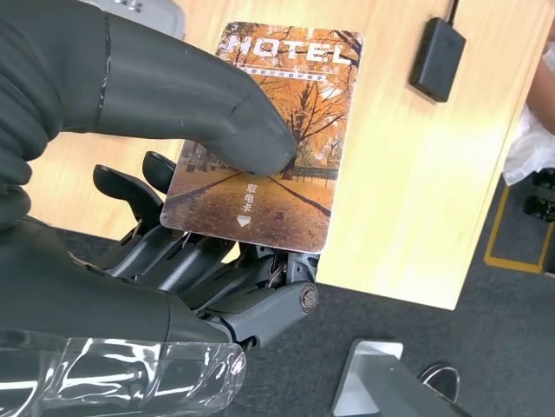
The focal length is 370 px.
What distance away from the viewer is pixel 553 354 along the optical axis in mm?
2304

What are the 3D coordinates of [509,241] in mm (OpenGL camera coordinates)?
(1156, -167, -1826)

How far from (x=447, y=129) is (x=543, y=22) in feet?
0.733

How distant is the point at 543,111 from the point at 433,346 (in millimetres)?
1289

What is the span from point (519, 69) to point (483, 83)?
0.075 metres

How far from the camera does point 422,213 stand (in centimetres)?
42.7

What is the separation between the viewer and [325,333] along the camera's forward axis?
1.361 m

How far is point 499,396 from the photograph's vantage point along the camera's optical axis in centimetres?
206.6

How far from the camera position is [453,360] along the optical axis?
1.786 m

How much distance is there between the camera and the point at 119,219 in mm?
269

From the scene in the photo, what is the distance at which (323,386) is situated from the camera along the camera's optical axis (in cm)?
140.4

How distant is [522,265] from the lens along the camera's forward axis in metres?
1.934

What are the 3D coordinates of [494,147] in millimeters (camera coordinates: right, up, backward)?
(277, 78, -470)

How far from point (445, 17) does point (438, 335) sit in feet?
5.325

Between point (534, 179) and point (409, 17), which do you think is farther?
point (534, 179)

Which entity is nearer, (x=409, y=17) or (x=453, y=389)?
(x=409, y=17)

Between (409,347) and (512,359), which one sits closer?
(409,347)

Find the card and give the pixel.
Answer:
(315, 130)
